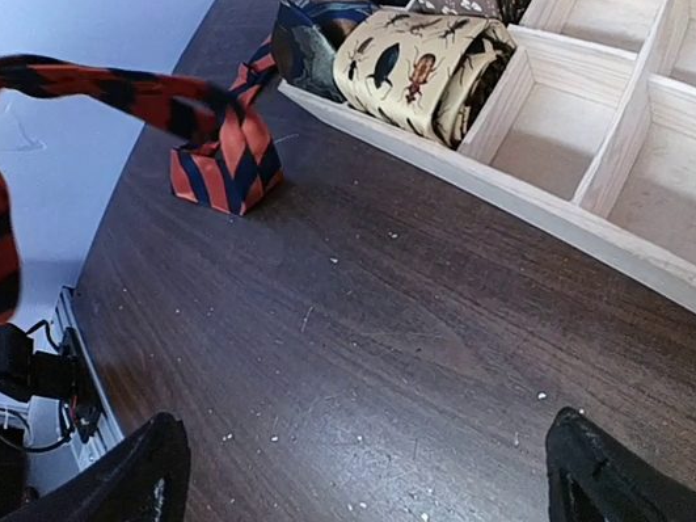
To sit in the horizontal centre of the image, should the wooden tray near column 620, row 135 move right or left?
left
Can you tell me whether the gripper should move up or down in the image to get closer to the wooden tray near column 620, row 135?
up
